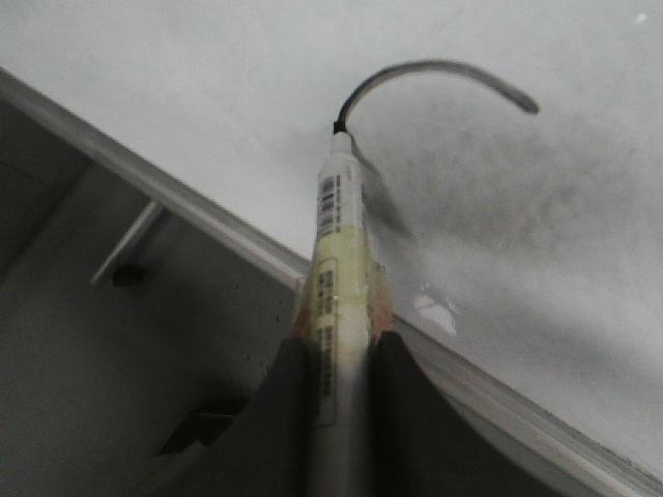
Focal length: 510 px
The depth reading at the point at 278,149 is 19 cm.
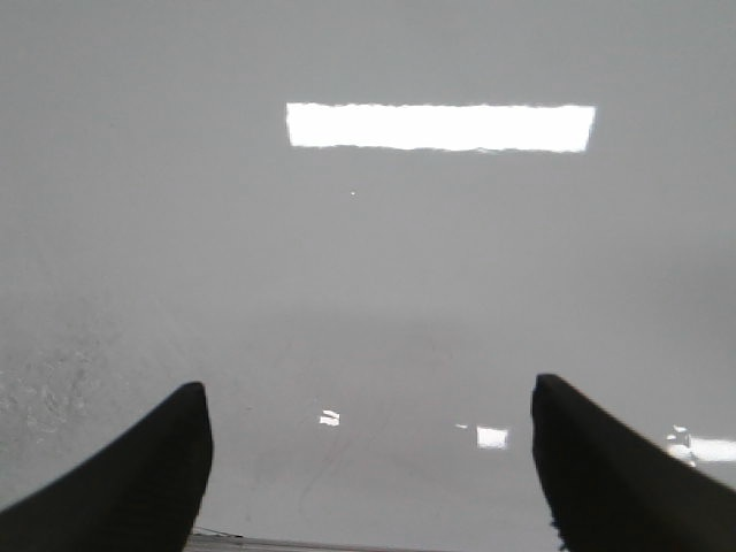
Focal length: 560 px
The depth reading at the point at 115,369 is 34 cm.
